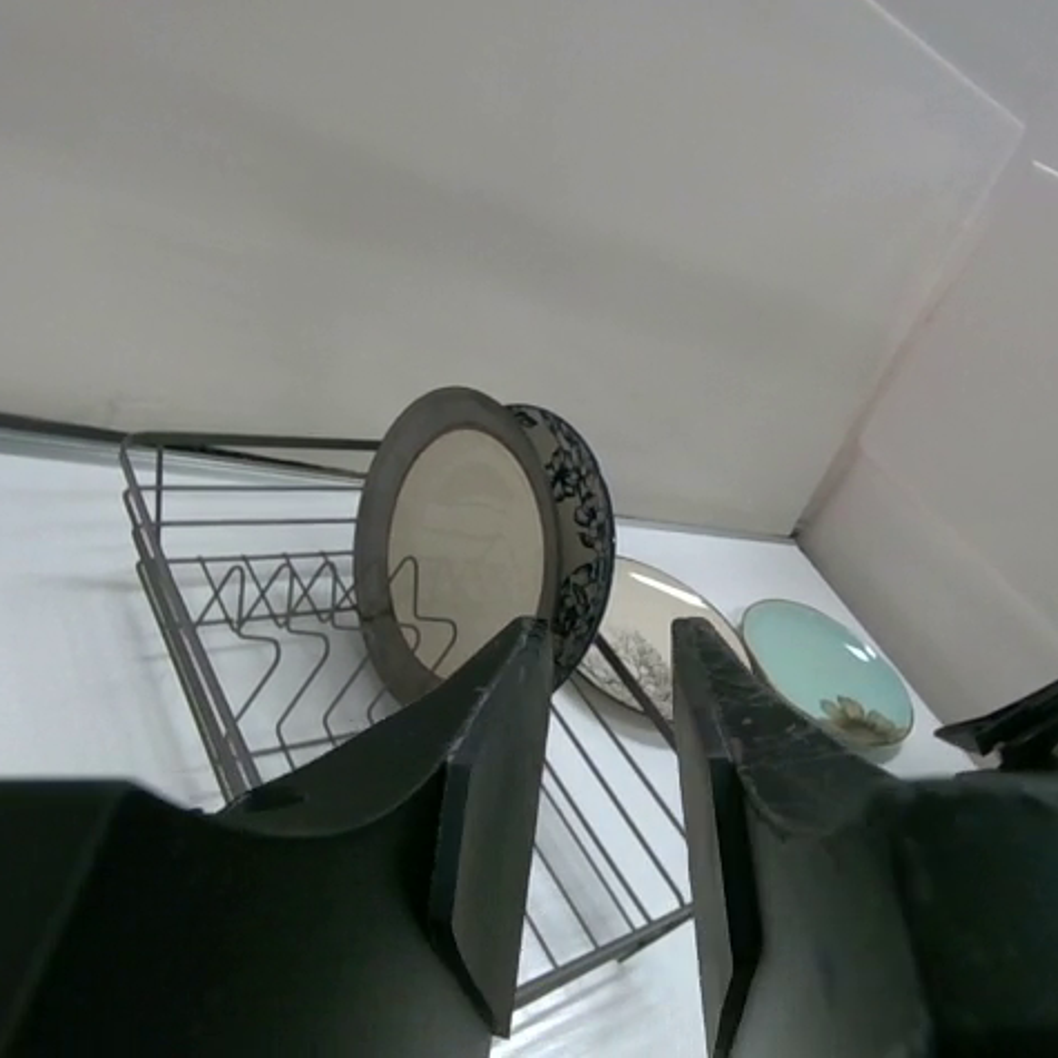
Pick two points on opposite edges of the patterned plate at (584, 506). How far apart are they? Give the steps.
Actual size ~ 14.5 cm
Edges: (551, 412), (592, 640)
Size in pixels = sqrt((592 - 551)**2 + (640 - 412)**2) = 232 px
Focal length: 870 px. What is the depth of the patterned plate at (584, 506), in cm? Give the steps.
Distance from the camera = focal length * actual size / size in pixels = 870 * 14.5 / 232 = 54.4 cm
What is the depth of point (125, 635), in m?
0.54
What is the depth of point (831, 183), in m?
0.86
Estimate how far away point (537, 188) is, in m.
0.73
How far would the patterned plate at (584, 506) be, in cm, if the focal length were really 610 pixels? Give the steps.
Distance from the camera = focal length * actual size / size in pixels = 610 * 14.5 / 232 = 38.1 cm
